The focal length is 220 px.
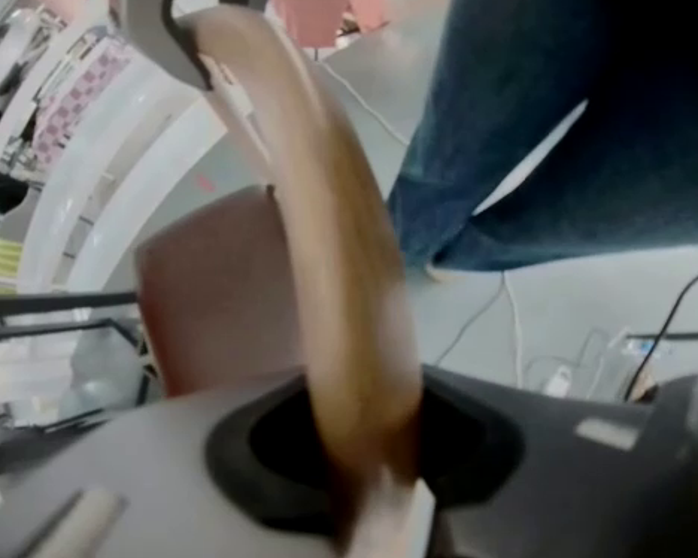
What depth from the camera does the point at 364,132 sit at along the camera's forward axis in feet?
2.494

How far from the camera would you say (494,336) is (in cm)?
68.5

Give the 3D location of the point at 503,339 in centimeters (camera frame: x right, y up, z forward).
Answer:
(53.0, -22.2, 68.0)

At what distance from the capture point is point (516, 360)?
2.192 ft

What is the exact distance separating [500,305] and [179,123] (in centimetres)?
192.2

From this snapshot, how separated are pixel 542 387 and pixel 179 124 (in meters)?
2.247

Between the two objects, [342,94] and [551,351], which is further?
[342,94]

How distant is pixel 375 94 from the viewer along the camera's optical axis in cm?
75.9

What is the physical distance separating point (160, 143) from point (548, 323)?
85.84 inches

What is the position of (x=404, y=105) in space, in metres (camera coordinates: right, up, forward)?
(0.226, 0.708, 0.741)

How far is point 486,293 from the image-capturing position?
69.4cm

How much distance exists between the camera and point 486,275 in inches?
27.25

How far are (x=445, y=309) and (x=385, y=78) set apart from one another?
1005 millimetres

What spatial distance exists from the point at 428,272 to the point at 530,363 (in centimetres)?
51.8

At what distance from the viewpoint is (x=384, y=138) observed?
29.48 inches

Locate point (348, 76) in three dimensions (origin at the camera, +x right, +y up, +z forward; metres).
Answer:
(-0.013, 0.905, 0.776)

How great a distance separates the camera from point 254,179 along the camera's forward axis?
0.775m

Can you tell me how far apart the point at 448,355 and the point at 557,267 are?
54.7 cm

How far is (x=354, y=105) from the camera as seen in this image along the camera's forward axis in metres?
0.769
